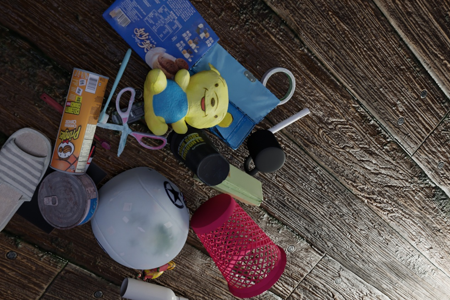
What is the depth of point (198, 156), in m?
0.808
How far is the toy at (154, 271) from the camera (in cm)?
101.5
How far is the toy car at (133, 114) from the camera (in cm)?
87.8
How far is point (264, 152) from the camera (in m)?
0.938
